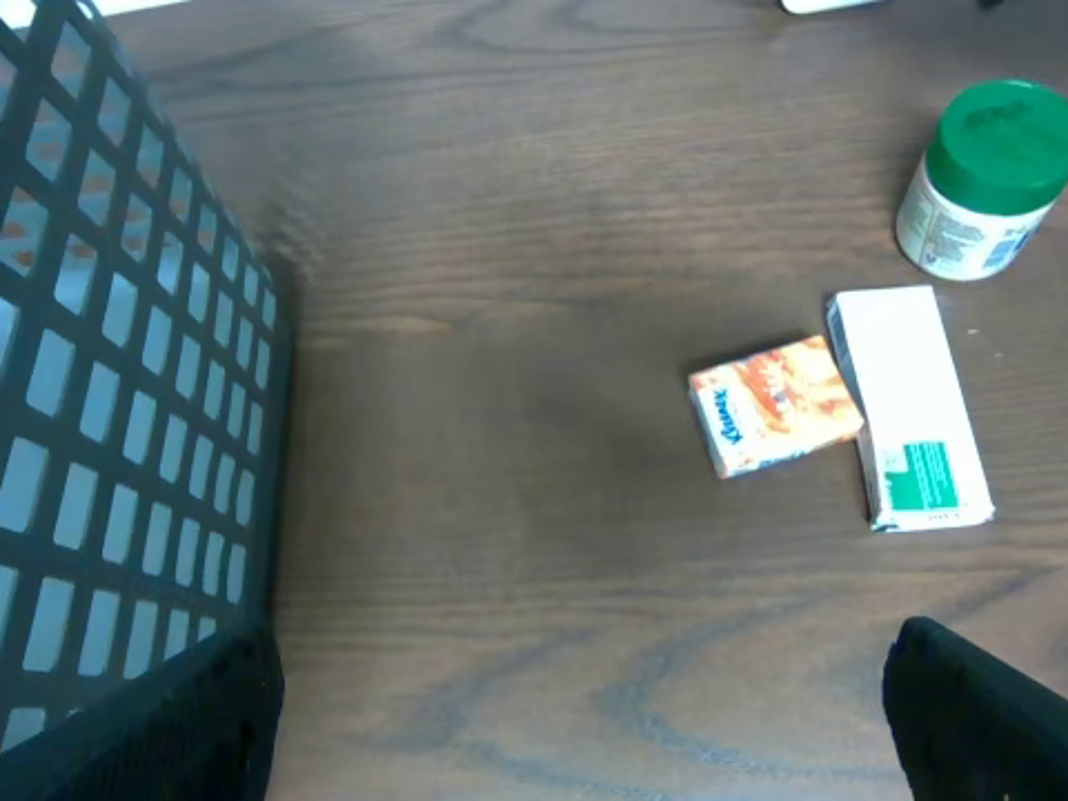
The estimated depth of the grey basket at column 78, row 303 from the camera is 23.9 cm.
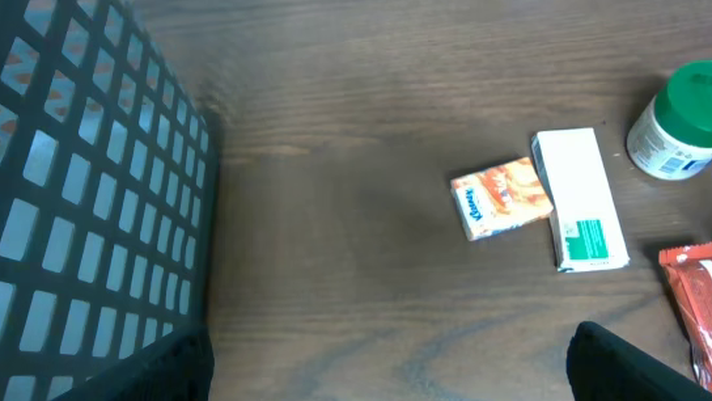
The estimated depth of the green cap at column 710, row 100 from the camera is 31.4 cm.
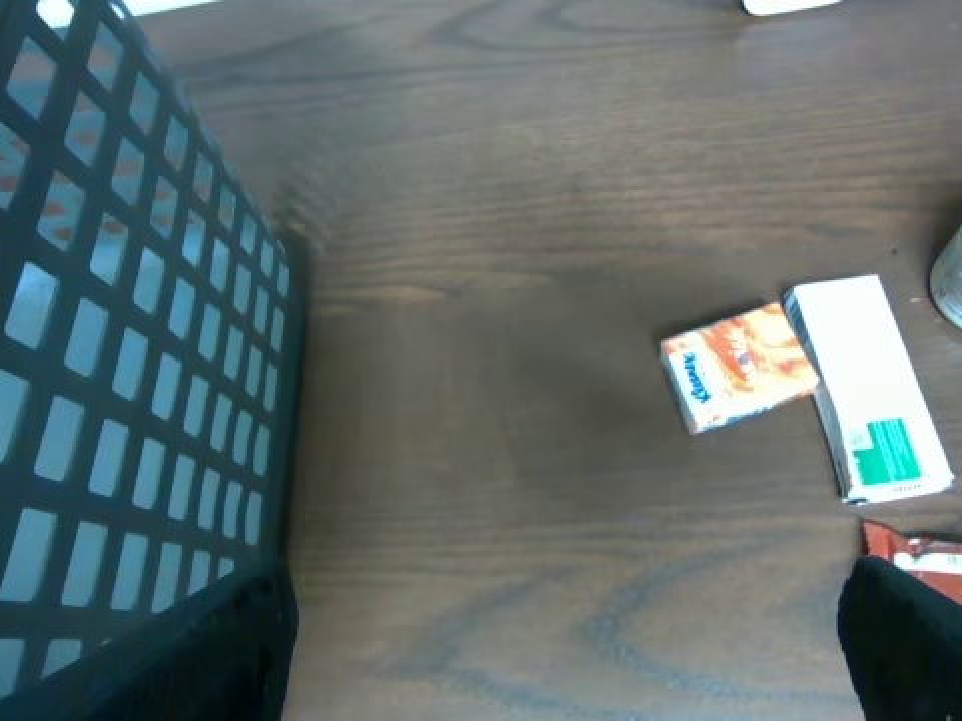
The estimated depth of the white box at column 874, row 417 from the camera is 34.5 cm.
